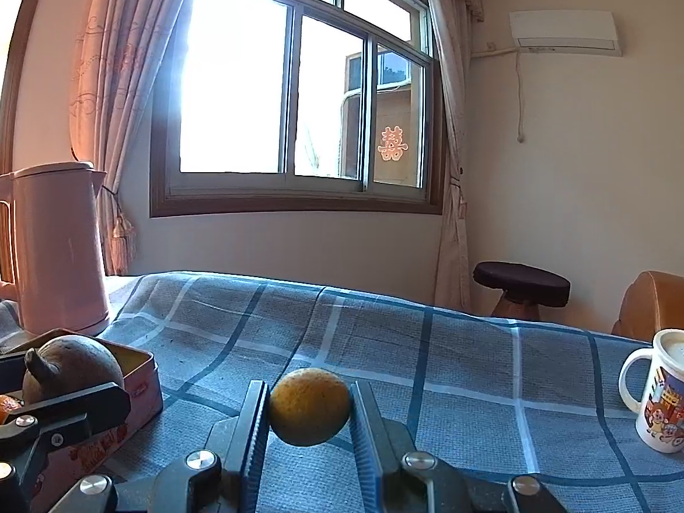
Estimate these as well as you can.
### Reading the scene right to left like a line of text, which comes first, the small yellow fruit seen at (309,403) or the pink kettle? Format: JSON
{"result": "the small yellow fruit"}

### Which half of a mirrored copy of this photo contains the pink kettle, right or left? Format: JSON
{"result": "right"}

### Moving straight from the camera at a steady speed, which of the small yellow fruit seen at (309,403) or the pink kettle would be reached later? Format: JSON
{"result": "the pink kettle"}

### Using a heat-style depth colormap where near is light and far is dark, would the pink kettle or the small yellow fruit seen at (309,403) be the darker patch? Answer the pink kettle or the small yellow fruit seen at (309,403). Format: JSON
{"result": "the pink kettle"}

